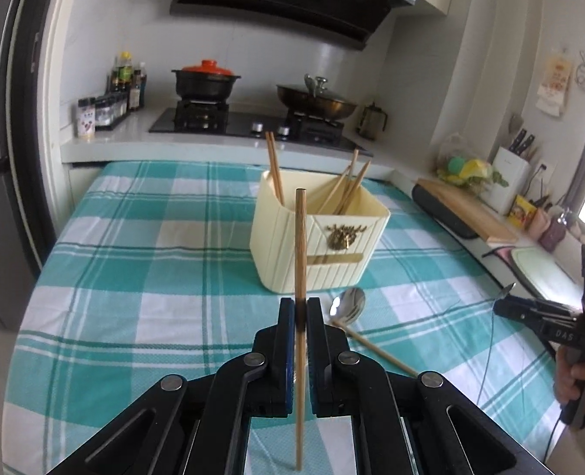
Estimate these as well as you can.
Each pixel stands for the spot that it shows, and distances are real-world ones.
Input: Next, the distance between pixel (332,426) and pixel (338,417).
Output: 1.2 centimeters
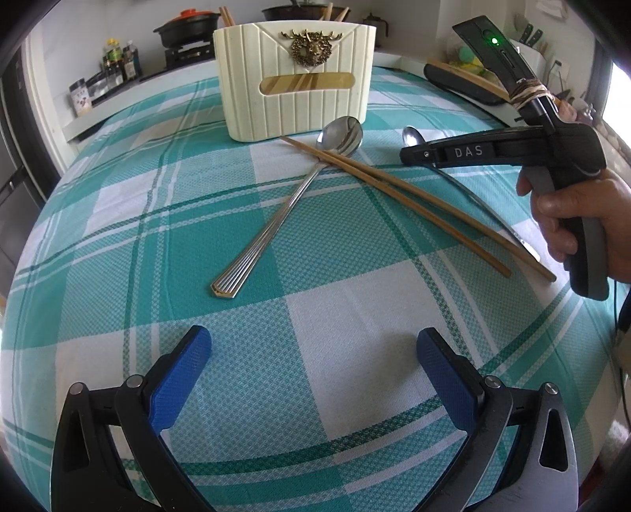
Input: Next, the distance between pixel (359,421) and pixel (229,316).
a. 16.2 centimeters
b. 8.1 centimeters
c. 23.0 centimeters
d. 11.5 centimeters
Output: b
